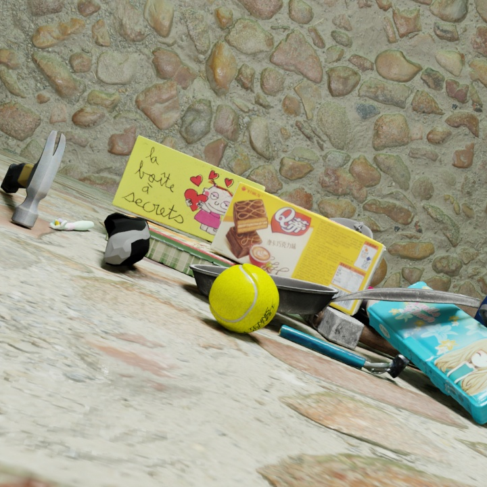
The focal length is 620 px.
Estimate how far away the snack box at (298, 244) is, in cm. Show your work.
Edges: (224, 216), (372, 277)
Real size parallel to the image plane ~ 23.2 cm
Size in pixels = sqrt((372 - 224)**2 + (277 - 216)**2) = 160 px
Distance from the camera = focal length * real size / size in pixels = 620 * 23.2 / 160 = 89.9 cm
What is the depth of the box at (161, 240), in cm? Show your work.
Edges: (106, 219), (223, 269)
Real size parallel to the image plane ~ 19.5 cm
Size in pixels = sqrt((223 - 106)**2 + (269 - 219)**2) = 127 px
Distance from the camera = focal length * real size / size in pixels = 620 * 19.5 / 127 = 95.2 cm
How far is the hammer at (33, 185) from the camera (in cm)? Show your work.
Edges: (53, 130), (13, 223)
Real size parallel to the image plane ~ 13.8 cm
Size in pixels = sqrt((53 - 13)**2 + (223 - 130)**2) = 101 px
Distance from the camera = focal length * real size / size in pixels = 620 * 13.8 / 101 = 84.7 cm
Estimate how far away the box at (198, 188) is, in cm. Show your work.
Edges: (136, 139), (263, 191)
Real size parallel to the image plane ~ 22.6 cm
Size in pixels = sqrt((263 - 136)**2 + (191 - 139)**2) = 137 px
Distance from the camera = focal length * real size / size in pixels = 620 * 22.6 / 137 = 102.3 cm
